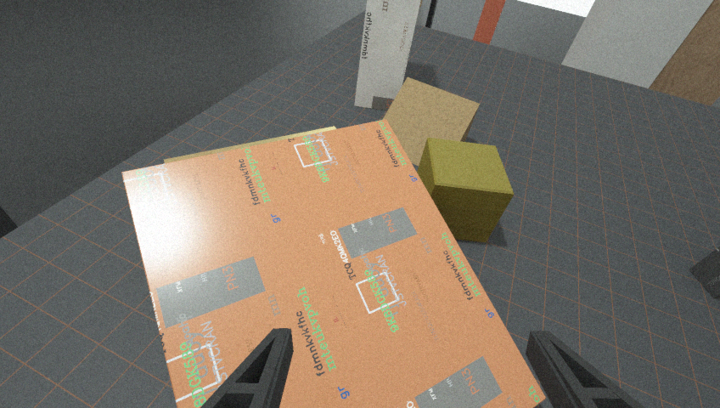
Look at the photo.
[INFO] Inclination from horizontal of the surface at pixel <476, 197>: 90°
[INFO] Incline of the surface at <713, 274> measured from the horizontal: 90°
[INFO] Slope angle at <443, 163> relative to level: 0°
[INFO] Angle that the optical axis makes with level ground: 45°
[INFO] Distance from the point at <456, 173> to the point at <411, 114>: 5.4 in
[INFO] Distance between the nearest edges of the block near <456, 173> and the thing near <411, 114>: 0.9 in
